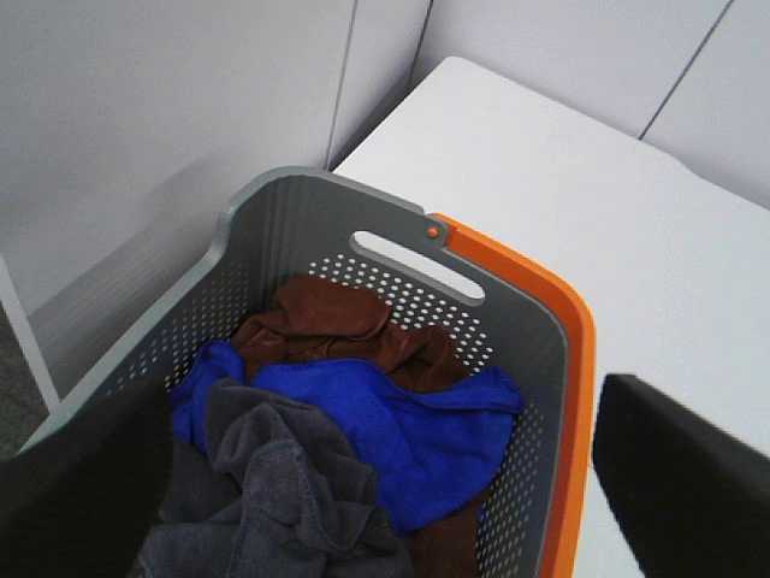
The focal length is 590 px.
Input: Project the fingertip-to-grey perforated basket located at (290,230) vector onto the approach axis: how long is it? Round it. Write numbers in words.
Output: Thirty-six centimetres
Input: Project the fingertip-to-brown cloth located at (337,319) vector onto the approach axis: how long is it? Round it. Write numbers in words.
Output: Thirty-four centimetres
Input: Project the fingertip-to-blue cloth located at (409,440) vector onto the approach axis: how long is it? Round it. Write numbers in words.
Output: Twenty-nine centimetres
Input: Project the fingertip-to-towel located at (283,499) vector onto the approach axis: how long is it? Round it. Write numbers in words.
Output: Eighteen centimetres
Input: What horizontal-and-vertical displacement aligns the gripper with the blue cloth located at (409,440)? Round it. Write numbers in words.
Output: Three centimetres to the right; twenty-two centimetres down
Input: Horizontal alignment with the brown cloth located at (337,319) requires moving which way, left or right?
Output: Left
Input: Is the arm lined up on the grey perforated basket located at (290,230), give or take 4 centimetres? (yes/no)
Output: No
